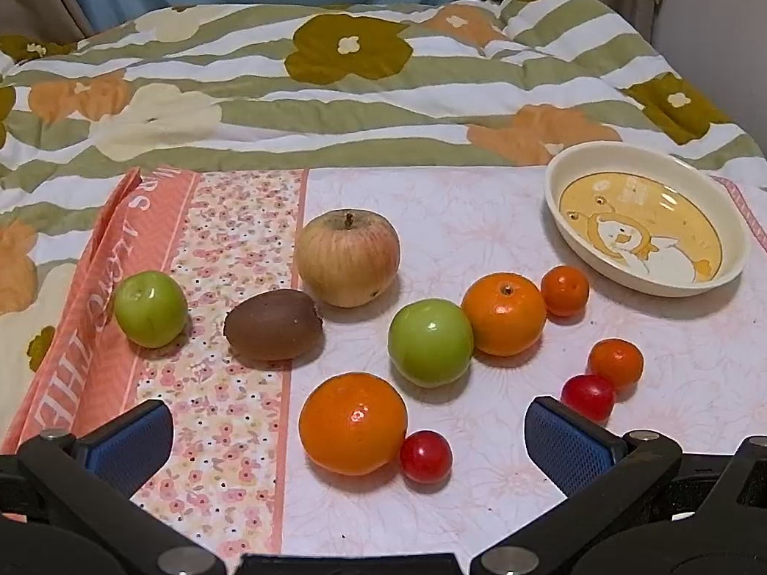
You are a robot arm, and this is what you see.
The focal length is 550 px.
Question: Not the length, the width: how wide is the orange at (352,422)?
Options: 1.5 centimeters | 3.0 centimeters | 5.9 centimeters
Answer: 5.9 centimeters

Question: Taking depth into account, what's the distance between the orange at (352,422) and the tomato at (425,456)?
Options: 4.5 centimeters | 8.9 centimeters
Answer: 4.5 centimeters

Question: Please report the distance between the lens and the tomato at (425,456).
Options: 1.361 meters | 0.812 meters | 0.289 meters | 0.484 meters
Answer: 0.289 meters

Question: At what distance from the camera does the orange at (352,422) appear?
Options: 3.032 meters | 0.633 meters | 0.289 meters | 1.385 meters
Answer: 0.289 meters

